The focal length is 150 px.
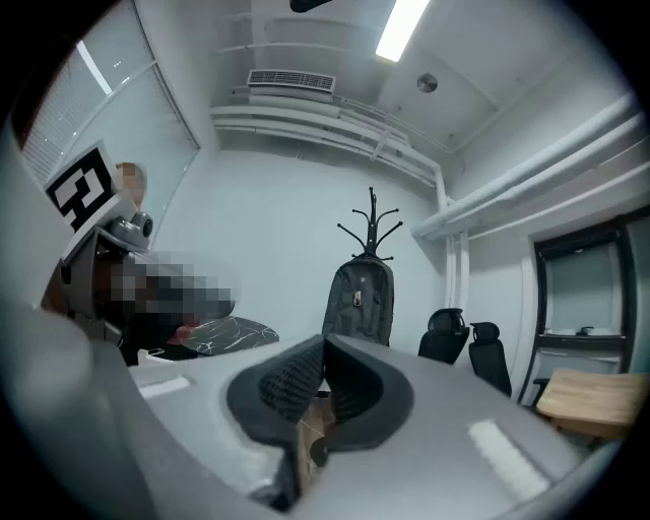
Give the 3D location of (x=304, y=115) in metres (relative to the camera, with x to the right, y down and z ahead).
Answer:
(-0.215, -1.424, 1.200)

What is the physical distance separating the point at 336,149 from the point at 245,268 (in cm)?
183.6

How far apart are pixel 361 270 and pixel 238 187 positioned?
5.326ft

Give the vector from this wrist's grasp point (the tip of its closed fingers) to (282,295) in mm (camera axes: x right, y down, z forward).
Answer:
(-399, 302, 1296)

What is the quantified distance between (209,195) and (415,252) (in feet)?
8.369

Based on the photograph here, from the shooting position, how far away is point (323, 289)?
147.4 cm

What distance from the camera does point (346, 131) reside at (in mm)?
1400

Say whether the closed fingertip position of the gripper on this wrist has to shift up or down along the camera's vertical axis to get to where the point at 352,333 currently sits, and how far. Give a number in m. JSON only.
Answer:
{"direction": "down", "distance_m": 0.289}

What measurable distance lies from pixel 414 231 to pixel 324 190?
1211 millimetres

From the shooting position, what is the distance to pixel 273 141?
1661 mm

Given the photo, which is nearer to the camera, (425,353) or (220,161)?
(425,353)

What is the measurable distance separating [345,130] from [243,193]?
129.2 centimetres

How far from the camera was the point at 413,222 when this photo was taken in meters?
1.818

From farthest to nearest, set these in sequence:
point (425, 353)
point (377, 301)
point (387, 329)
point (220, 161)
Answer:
point (220, 161), point (425, 353), point (377, 301), point (387, 329)

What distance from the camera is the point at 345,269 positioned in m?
0.764

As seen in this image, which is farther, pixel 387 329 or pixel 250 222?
pixel 250 222

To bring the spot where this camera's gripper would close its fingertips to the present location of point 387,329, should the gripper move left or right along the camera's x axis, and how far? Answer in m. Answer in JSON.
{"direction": "right", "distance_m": 0.263}

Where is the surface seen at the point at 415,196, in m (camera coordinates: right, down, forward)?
(1.265, -0.859, 1.892)

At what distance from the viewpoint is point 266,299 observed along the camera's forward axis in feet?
4.500

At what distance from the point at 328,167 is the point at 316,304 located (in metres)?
1.589

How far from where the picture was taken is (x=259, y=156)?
1.598m

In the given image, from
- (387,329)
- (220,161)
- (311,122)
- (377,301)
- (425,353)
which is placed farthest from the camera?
(220,161)

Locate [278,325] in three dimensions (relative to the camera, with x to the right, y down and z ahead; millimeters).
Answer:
(-443, 641, 1347)

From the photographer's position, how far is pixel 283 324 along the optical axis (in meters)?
1.356

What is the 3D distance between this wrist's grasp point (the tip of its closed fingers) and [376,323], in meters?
0.607

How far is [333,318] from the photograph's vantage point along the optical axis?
2.347ft

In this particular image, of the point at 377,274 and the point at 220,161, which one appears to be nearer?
the point at 377,274
